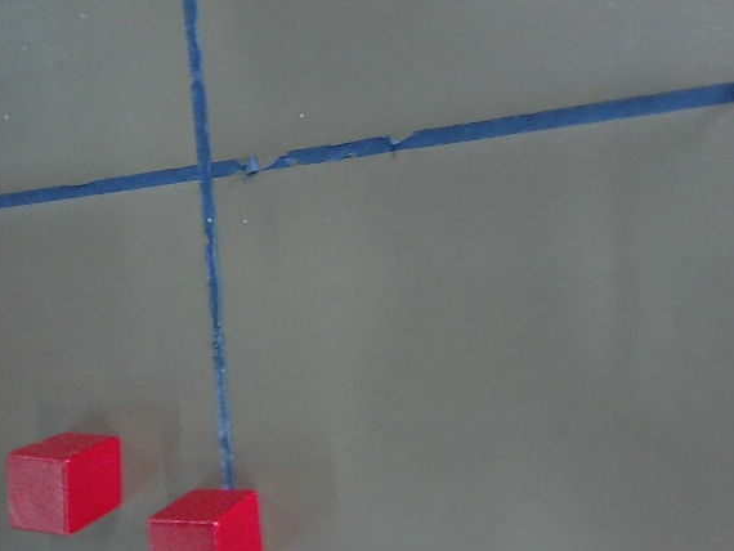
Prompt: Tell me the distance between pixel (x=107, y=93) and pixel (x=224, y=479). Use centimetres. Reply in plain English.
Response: About 27.2 cm, straight-line.

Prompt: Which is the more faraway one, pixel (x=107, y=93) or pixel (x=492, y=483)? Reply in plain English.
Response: I'd go with pixel (x=107, y=93).

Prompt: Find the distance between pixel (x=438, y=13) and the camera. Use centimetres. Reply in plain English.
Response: 34.0 cm or so.

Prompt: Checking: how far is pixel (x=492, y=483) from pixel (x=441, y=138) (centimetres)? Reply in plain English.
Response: Somewhere around 20.0 cm.

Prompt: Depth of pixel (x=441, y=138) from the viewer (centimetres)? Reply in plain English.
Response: Somewhere near 34.2 cm.

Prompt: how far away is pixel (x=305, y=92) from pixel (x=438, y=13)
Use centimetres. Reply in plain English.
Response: That's roughly 9.0 cm.

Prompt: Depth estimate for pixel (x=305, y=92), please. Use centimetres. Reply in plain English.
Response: About 36.4 cm.

